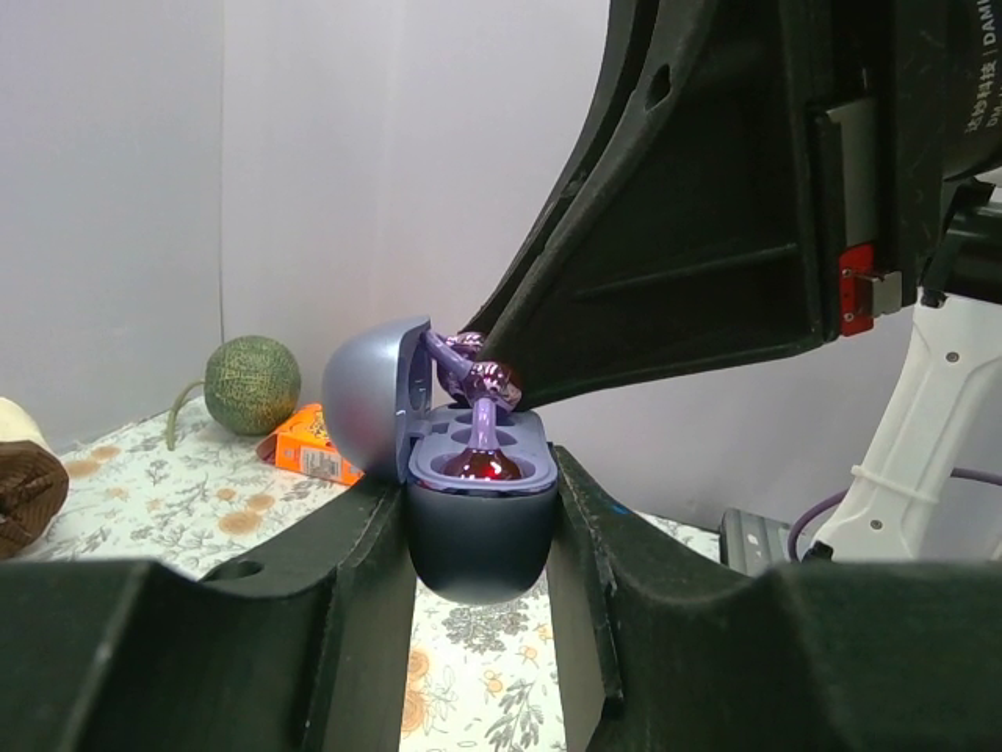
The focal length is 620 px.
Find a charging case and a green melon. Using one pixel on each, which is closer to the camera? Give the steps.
Charging case: at (478, 533), depth: about 10.0 cm
Green melon: at (252, 383), depth: about 71.6 cm
Depths: 10.0 < 71.6
Answer: charging case
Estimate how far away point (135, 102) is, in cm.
68.4
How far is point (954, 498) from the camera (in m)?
0.679
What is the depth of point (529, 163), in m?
0.698
